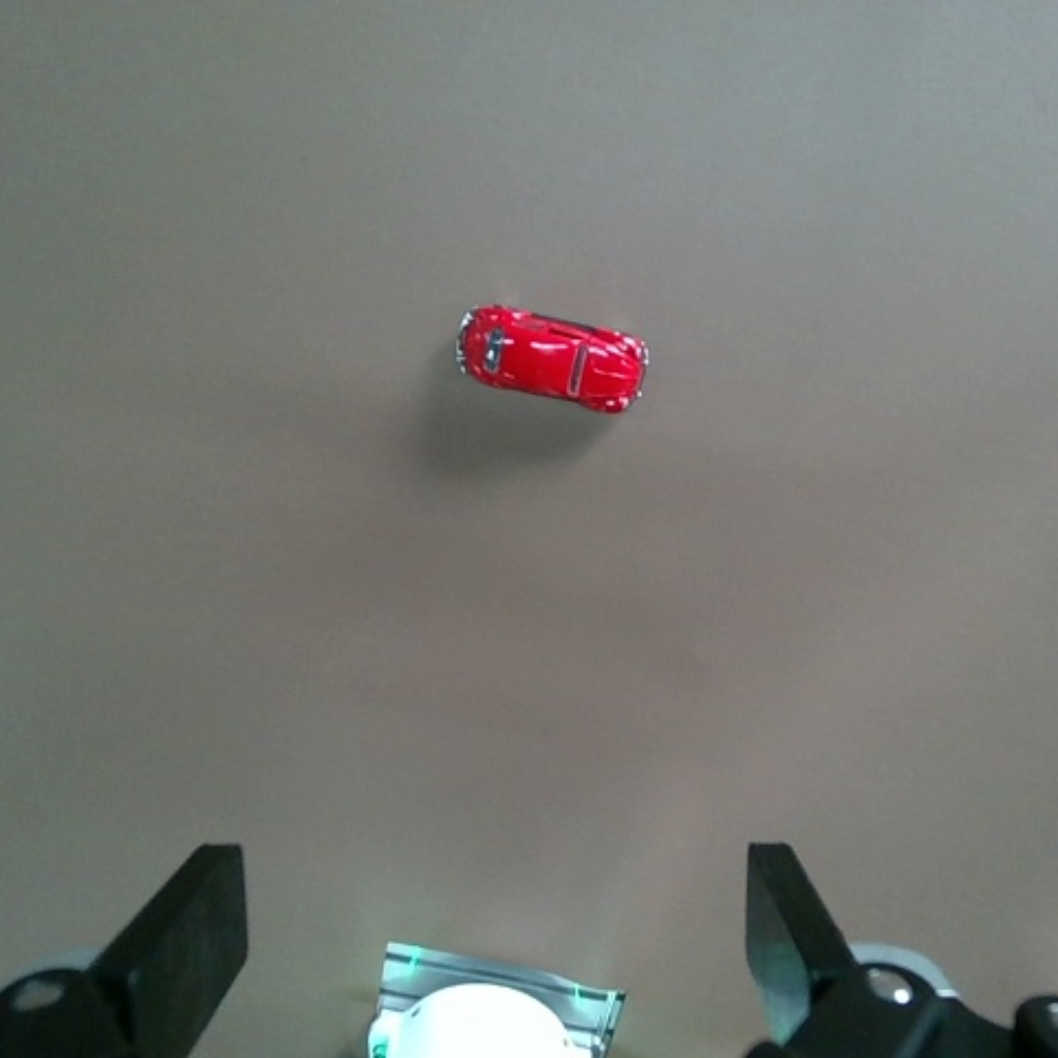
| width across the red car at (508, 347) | 4.4 cm |
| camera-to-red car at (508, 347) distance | 48.6 cm |
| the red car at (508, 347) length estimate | 10.9 cm |
